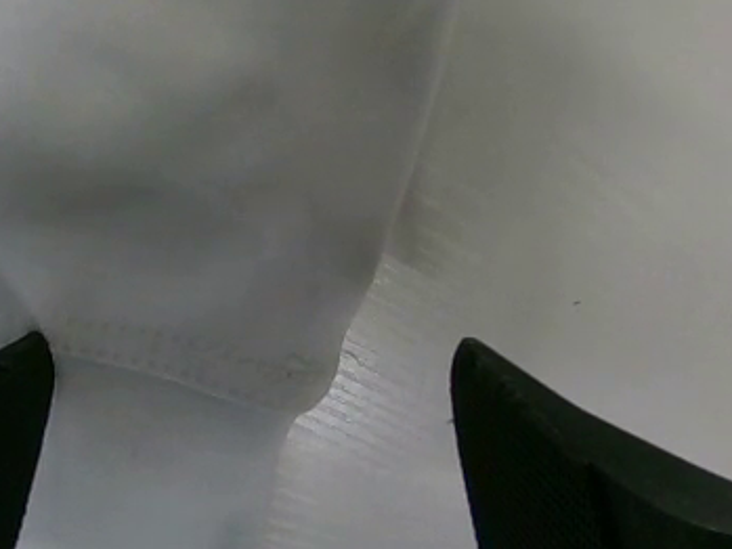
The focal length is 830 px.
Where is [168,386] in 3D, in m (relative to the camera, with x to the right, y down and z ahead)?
(-0.039, 0.022, 0.159)

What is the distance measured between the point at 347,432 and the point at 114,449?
1.93 inches

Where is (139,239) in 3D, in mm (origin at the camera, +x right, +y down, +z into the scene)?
(-40, -6, 141)

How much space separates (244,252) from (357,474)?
0.065 m

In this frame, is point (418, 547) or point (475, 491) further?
point (418, 547)

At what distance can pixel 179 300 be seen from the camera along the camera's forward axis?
149 mm

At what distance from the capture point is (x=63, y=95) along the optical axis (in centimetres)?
12.3

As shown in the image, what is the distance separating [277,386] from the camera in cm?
16.5

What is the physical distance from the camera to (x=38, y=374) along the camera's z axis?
13.7 centimetres

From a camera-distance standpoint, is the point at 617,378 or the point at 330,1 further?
the point at 617,378

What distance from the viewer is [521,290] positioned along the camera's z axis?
0.172 metres

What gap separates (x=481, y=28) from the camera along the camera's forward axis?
140 mm

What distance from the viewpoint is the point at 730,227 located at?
178 millimetres

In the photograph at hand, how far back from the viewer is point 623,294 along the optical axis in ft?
0.591

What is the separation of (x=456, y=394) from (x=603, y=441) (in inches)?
1.91

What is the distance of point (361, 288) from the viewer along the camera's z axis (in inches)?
6.29

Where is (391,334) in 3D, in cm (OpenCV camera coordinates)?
(0.5, 1.2, 16.8)

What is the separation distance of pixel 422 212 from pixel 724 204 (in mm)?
65

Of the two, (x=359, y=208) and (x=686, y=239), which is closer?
(x=359, y=208)

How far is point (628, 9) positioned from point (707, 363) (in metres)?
0.091

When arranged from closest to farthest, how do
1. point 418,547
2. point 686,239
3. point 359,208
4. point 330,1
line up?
point 330,1 < point 359,208 < point 686,239 < point 418,547

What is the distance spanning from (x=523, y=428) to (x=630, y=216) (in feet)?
0.255

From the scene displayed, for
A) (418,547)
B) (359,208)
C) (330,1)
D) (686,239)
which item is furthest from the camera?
(418,547)
